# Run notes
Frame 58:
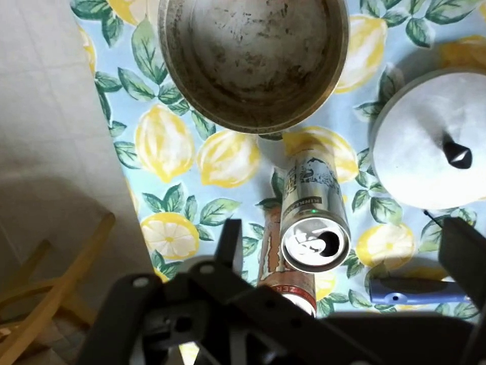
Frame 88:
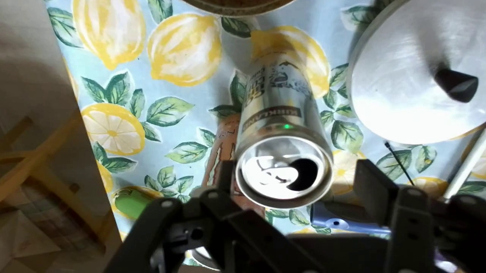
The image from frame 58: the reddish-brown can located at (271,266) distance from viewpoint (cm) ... 35
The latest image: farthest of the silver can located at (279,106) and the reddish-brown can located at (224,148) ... reddish-brown can
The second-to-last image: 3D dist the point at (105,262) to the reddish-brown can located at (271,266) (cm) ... 137
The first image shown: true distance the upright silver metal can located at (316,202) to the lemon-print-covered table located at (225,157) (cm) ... 17
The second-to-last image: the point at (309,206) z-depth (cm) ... 28
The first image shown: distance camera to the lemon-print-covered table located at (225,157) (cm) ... 43
